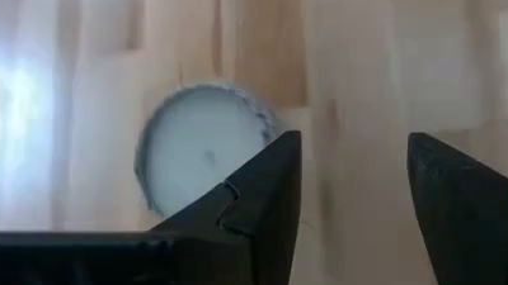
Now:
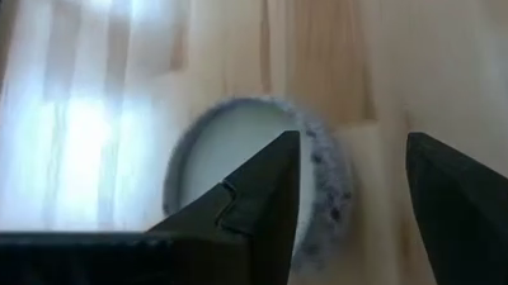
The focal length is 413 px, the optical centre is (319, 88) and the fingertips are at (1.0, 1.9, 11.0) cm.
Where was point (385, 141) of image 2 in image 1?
[315, 122]
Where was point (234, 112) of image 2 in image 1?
[194, 95]
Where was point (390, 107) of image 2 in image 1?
[320, 95]
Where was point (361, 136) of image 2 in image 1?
[296, 117]
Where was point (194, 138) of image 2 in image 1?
[162, 117]
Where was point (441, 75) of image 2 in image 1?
[359, 73]
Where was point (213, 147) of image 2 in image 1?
[179, 125]
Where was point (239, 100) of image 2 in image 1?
[202, 86]
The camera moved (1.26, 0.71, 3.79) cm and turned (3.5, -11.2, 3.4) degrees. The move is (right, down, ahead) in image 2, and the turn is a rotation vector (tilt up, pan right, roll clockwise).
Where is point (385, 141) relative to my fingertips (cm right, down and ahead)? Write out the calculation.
In image 1: (315, 122)
Lens distortion: small
Corrected for the turn = (315, 122) rotated by (-3.5, 11.2, -3.4) degrees = (400, 146)
Shift in x = 400 - 385 = 15 px
Pixels from centre = 400 - 319 = 81 px
Depth = (focal length * move right - pixels from centre * move ahead) / shift = (413 * 1.26 - 81 * 3.79) / 15 = (520.38 - 306.99) / 15 = 213.39 / 15 = 14.2 cm
Right of the camera = (x - centre x) * depth / focal length = (385 - 319) * 14.2 / 413 = 2.3 cm
Down from the camera = (y - centre y) * depth / focal length = (141 - 88) * 14.2 / 413 = 1.8 cm
Offset = (right, down, depth) - fingertips = (2.3, 1.8, 14.2) - (1.0, 1.9, 11.0) = (1.3, -0.1, 3.2) cm
Between the fingers? no
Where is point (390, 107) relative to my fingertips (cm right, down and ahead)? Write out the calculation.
In image 1: (320, 95)
Lens distortion: small
Corrected for the turn = (320, 95) rotated by (-3.5, 11.2, -3.4) degrees = (403, 118)
Shift in x = 403 - 390 = 13 px
Pixels from centre = 403 - 319 = 84 px
Depth = (focal length * move right - pixels from centre * move ahead) / shift = (413 * 1.26 - 84 * 3.79) / 13 = (520.38 - 318.36) / 13 = 202.02 / 13 = 15.5 cm
Right of the camera = (x - centre x) * depth / focal length = (390 - 319) * 15.5 / 413 = 2.7 cm
Down from the camera = (y - centre y) * depth / focal length = (107 - 88) * 15.5 / 413 = 0.7 cm
Offset = (right, down, depth) - fingertips = (2.7, 0.7, 15.5) - (1.0, 1.9, 11.0) = (1.7, -1.2, 4.5) cm
Between the fingers? no
